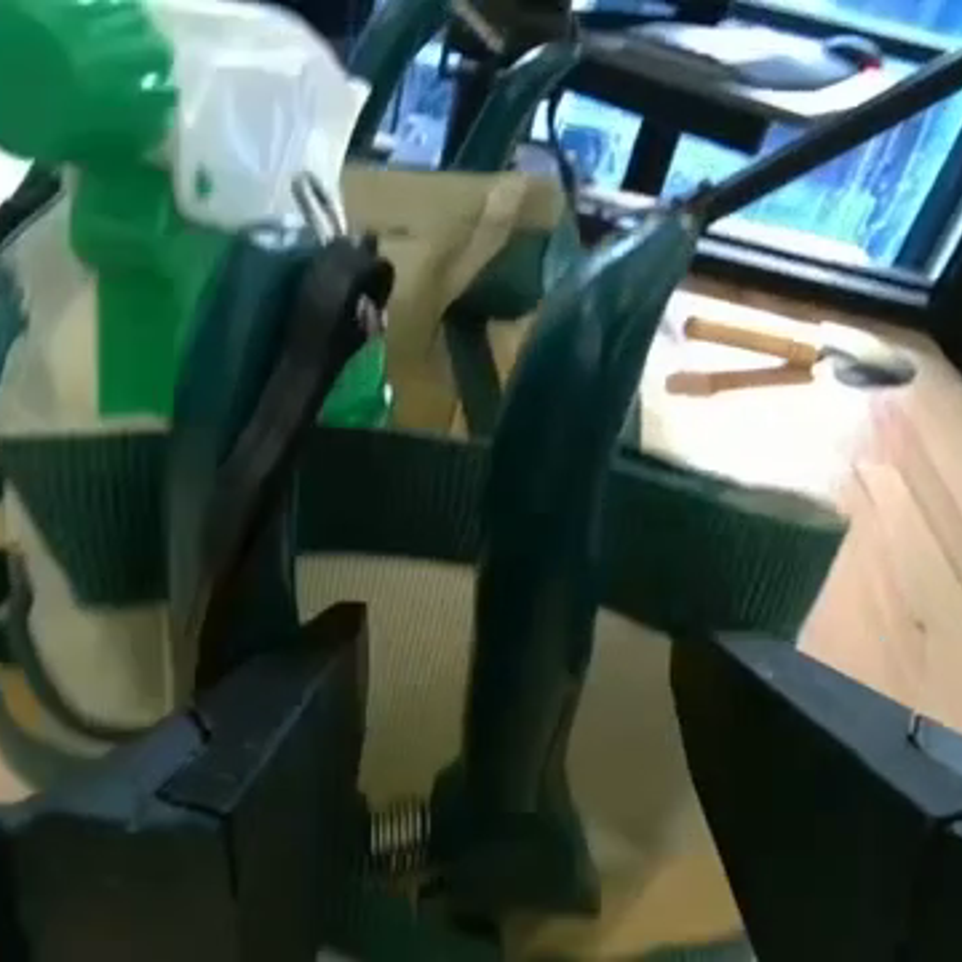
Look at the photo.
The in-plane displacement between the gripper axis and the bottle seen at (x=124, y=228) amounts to 1.7 inches left and 2.0 inches up.
